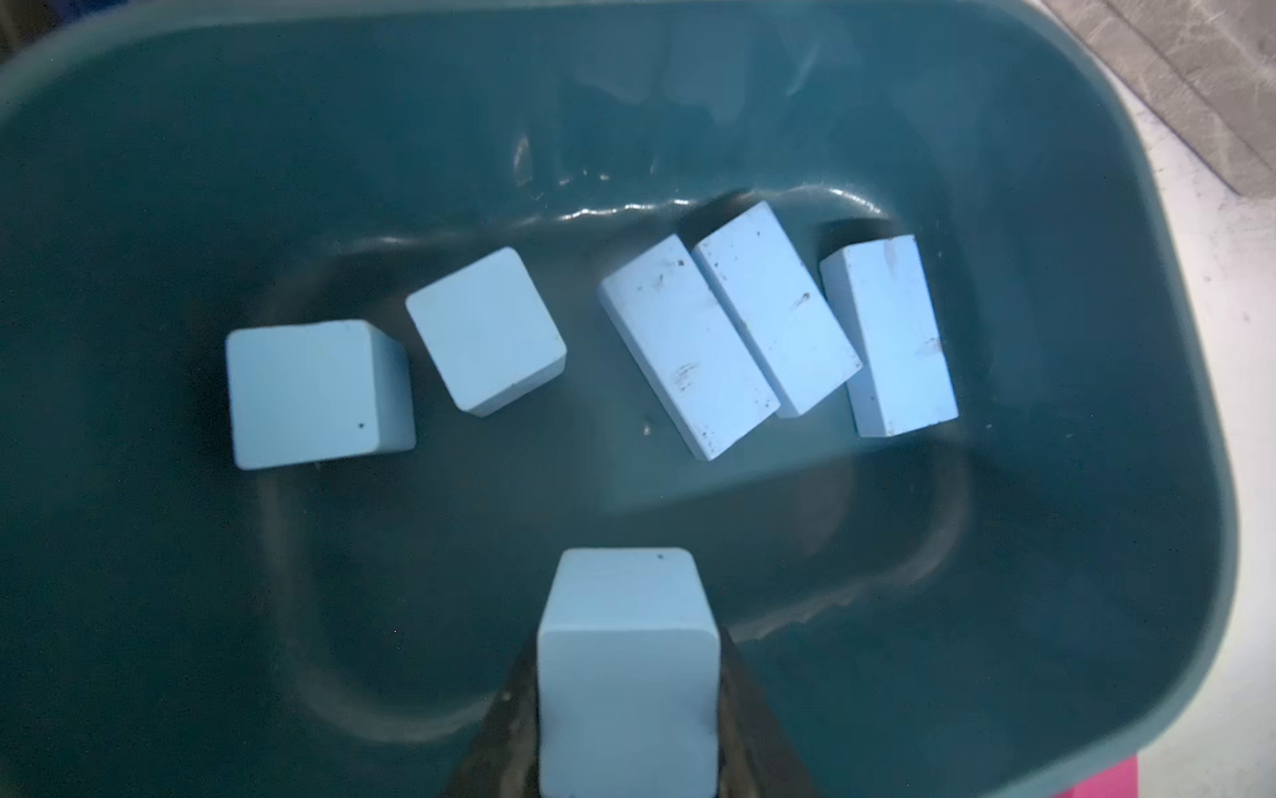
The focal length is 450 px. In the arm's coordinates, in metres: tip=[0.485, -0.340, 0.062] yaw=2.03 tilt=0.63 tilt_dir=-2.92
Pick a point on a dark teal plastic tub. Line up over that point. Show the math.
Dark teal plastic tub: pixel (967, 586)
Spot straight below the gripper: (631, 645)
Gap right in the image ≈ 0.114 m
Gap up in the image ≈ -0.002 m
Image right, in the arm's axes = (cos(yaw), sin(yaw)) = (cos(2.03), sin(2.03)) = (-0.443, 0.896)
Image up, in the arm's axes = (-sin(yaw), cos(yaw)) = (-0.896, -0.443)
Move = gap right * image right + gap up * image up = 0.114 * (-0.443, 0.896) + (-0.002) * (-0.896, -0.443) = (-0.049, 0.103) m
Target = tip + move = (0.485, -0.340) + (-0.049, 0.103) = (0.436, -0.237) m
Length of the move = sqrt((-0.049)^2 + 0.103^2) = 0.114 m
Already lined up (within 0.02 m)? 0.114 >= 0.02, so no
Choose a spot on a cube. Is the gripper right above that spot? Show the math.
Cube: pixel (321, 392)
Spot straight below the gripper: (631, 645)
Gap right in the image ≈ -0.070 m
Gap up in the image ≈ 0.052 m
Image right, in the arm's axes = (cos(yaw), sin(yaw)) = (cos(2.03), sin(2.03)) = (-0.443, 0.896)
Image up, in the arm's axes = (-sin(yaw), cos(yaw)) = (-0.896, -0.443)
Move = gap right * image right + gap up * image up = -0.070 * (-0.443, 0.896) + 0.052 * (-0.896, -0.443) = (-0.016, -0.086) m
Target = tip + move = (0.485, -0.340) + (-0.016, -0.086) = (0.469, -0.426) m
Length of the move = sqrt((-0.016)^2 + (-0.086)^2) = 0.087 m
Lined up (within 0.02 m)? 0.087 >= 0.02, so no
